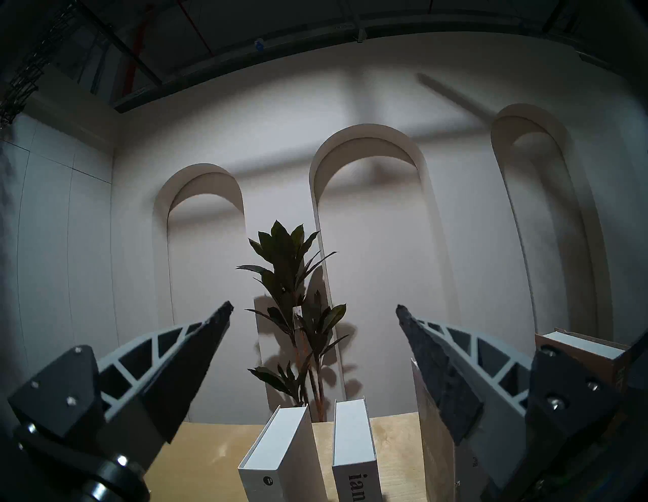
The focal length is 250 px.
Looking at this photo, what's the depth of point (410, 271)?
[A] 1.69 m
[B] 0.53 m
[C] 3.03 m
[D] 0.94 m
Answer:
[A]
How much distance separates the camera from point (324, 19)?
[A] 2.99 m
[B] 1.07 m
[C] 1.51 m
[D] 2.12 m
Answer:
[A]
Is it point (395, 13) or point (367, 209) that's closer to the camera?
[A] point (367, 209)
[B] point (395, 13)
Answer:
[A]
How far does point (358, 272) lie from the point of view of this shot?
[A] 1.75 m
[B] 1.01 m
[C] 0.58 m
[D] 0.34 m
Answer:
[A]
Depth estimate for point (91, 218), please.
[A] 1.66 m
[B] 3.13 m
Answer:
[A]
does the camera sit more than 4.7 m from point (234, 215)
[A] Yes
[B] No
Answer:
[B]
